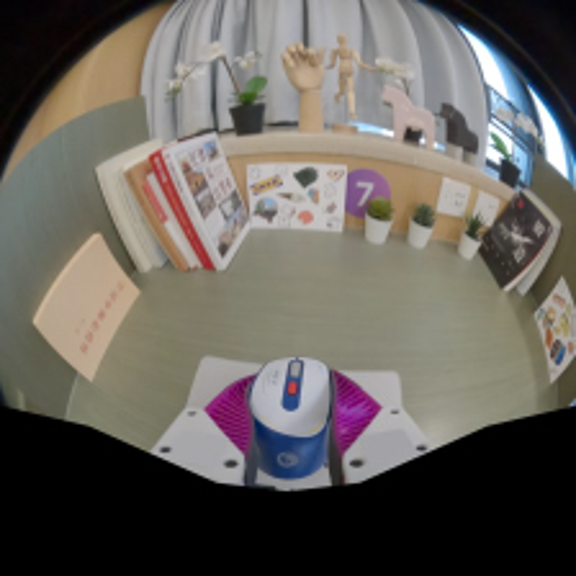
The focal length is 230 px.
I want to know how far pixel (348, 235) is from the camera. Use a full sentence.
Pixel (348, 235) sits 47.1 centimeters from the camera.

Between pixel (417, 387) and pixel (106, 219), which is further from where the shot was taken? Use a full sentence.
Of pixel (106, 219) and pixel (417, 387), the one sitting further away is pixel (106, 219).

Straight-line distance, pixel (253, 322) to pixel (106, 219)? Use a full sentence.
The distance separating pixel (253, 322) and pixel (106, 219) is roughly 35.7 centimeters.

Tell me which of pixel (415, 363) and pixel (232, 294) is more distant from the lens. Use a full sentence.
For pixel (415, 363) versus pixel (232, 294), the deeper object is pixel (232, 294).

Checking: how far is pixel (317, 299) from my camera right now? Use a full sentence.
Along the camera's viewing axis, pixel (317, 299) is 34.7 centimeters out.

Give me the direct distance from pixel (348, 235) to pixel (232, 294). Use a full sentence.
A string stretched from pixel (348, 235) to pixel (232, 294) would measure 27.7 centimeters.

Pixel (253, 322) is how far from the camera? Use a full sentence.
Pixel (253, 322) has a depth from the camera of 32.0 centimeters.

How long would a straight line from pixel (415, 363) to pixel (417, 387) be? Use a full sentence.
The distance from pixel (415, 363) to pixel (417, 387) is 3.5 centimeters.

